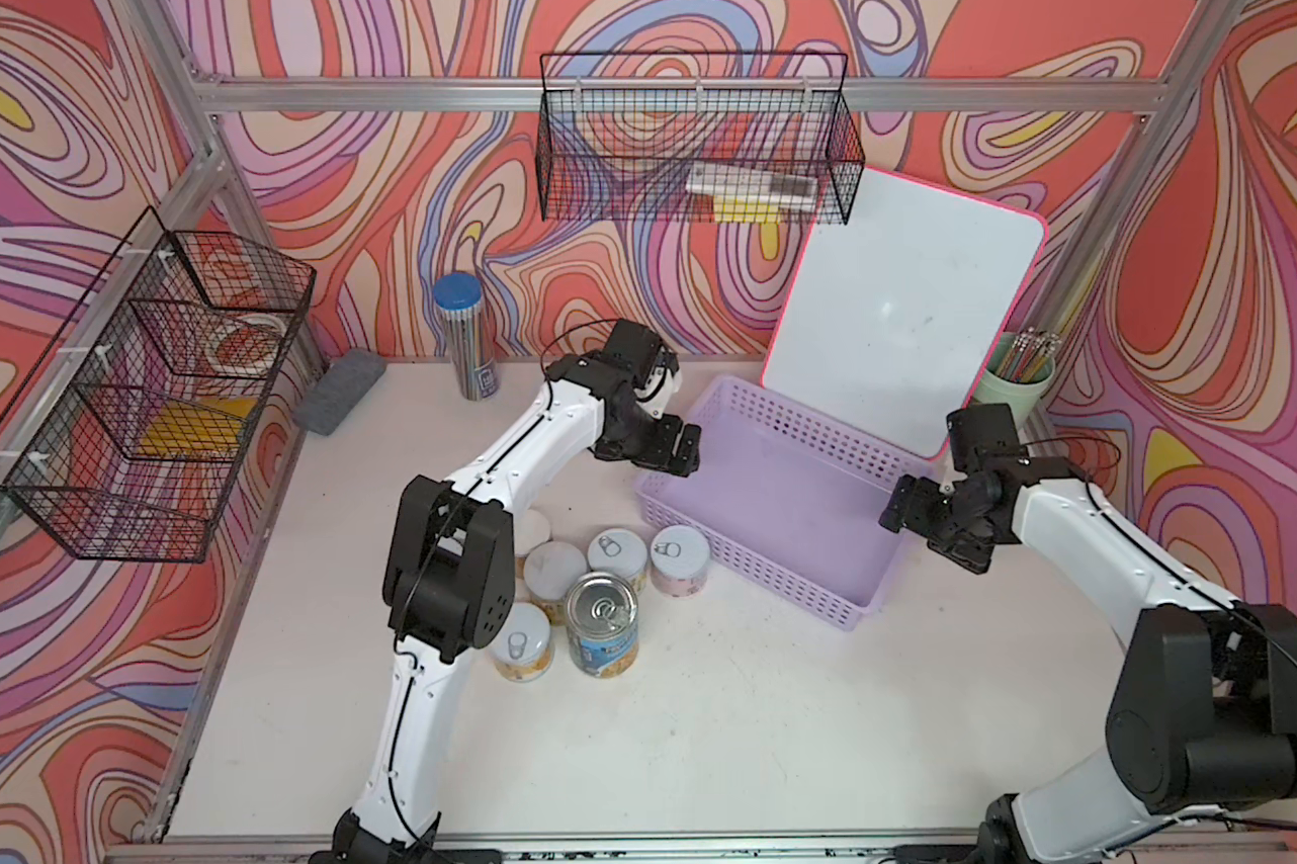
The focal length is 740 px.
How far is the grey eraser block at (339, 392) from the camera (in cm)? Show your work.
Opposite edges: (303, 428), (375, 356)
Physical size ≈ 15.8 cm
Size in the image = √((375 - 303)² + (428 - 356)²) = 102 px
Depth = focal length · physical size / size in the image = 740 · 15.8 / 102 = 114.6 cm
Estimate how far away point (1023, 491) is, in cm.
63.6
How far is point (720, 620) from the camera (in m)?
0.94
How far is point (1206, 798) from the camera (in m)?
0.46
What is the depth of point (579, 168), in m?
1.02
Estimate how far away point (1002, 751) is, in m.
0.84
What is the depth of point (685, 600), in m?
0.95
